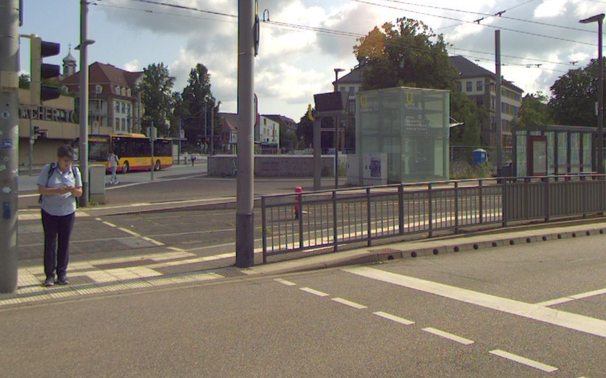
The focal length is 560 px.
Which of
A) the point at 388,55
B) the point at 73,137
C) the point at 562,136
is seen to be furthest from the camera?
the point at 388,55

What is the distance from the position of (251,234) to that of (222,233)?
2.14 ft

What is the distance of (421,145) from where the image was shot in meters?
25.6

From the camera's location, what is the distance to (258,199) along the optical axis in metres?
18.1

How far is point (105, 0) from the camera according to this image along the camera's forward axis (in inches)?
274

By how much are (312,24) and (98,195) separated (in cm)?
406

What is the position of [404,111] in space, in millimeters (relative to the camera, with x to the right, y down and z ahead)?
(4618, -3399, 25793)

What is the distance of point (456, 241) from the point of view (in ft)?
32.6

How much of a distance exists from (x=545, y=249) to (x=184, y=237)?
21.5 feet

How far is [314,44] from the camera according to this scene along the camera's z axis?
29.0 ft

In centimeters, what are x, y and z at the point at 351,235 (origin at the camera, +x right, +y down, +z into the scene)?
(87, 81, 1048)

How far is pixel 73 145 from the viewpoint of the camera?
6561 centimetres

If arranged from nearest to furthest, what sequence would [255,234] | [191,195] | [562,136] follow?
[255,234] → [191,195] → [562,136]

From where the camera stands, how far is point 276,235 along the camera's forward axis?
10.9 m

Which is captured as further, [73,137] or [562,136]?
[73,137]

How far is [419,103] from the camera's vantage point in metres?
25.3

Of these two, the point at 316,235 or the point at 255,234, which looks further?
the point at 255,234

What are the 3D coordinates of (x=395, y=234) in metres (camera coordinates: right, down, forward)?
(1.65, 0.77, 10.26)

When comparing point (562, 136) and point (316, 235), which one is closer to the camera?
point (316, 235)

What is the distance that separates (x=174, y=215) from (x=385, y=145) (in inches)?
562

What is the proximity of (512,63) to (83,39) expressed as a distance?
25.4 m

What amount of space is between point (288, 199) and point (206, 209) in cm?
342

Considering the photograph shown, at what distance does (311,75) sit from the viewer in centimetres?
873
